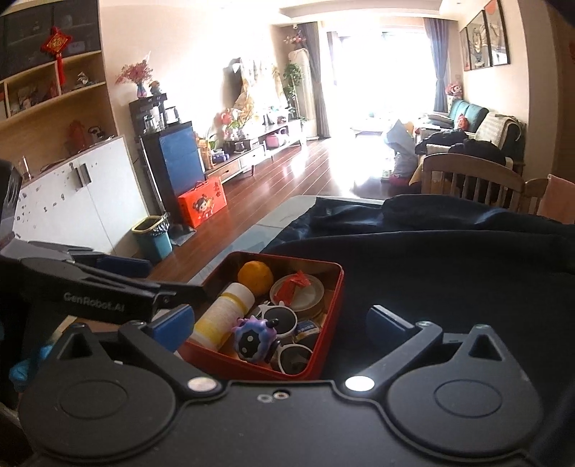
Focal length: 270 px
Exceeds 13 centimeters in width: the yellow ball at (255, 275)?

no

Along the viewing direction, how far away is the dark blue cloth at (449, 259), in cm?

39.9 centimeters

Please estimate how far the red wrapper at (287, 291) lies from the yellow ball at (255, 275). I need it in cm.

5.5 centimeters

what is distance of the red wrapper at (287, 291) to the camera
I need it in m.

0.358 meters

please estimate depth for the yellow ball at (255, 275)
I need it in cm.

38.2 centimeters

